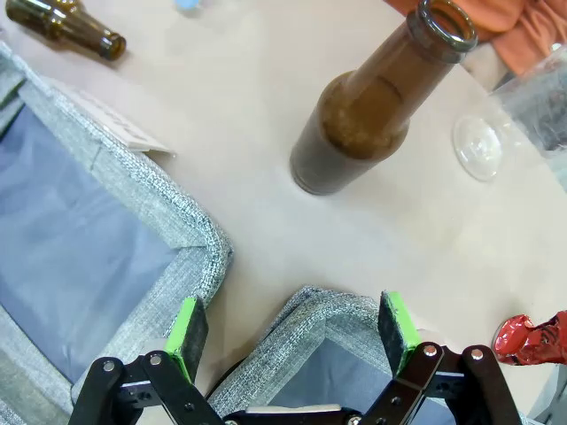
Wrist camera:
Prompt: Of the surface at 144,223 and the surface at 368,182, which sits deeper in the scene? Answer in a sentence.
Response: From the camera's viewpoint, the farther of the surface at 144,223 and the surface at 368,182 is the surface at 368,182.

Prompt: Tell me how far into the scene the surface at 451,73 sits, measured from the camera. Give it in cm. Round it. Answer in a sentence.
Response: The z-distance from the camera to the surface at 451,73 is 32 centimetres.

Prompt: Measure how much further back the surface at 344,191 is relative to the surface at 123,312. Give it in cm. Round it. Answer in a sentence.
Response: From the viewpoint, the surface at 344,191 is farther than the surface at 123,312 by approximately 5 centimetres.

Prompt: What is the distance between the camera and the surface at 260,176 (cm)? Round it. Answer in a sentence.
Response: The surface at 260,176 lies at roughly 27 centimetres from the camera.

Prompt: How far are the surface at 368,182 and the surface at 123,312 from each other (cm)? Round it. Answer in a sentence.
Response: distance from the surface at 368,182 to the surface at 123,312 is roughly 24 centimetres

Prompt: Compute the norm of the vector from the surface at 451,73 to the surface at 260,176. Give it in cm. Round it. Reply in plain English.
Response: Straight-line distance, the surface at 451,73 to the surface at 260,176: 26 centimetres.

Prompt: Is the surface at 435,367 more distant from the camera than 4 centimetres?
Response: Yes

